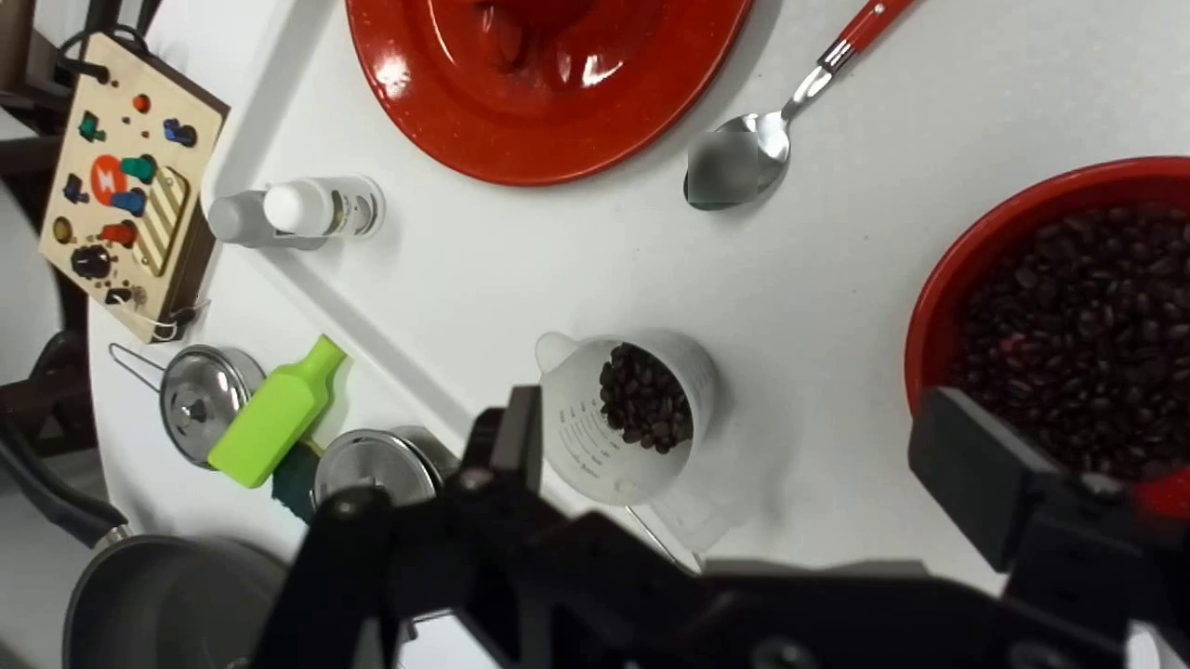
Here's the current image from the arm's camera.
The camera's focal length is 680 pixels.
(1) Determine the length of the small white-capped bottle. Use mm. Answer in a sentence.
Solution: The maximum extent of the small white-capped bottle is roughly 78 mm.
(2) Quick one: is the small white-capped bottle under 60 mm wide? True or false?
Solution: True
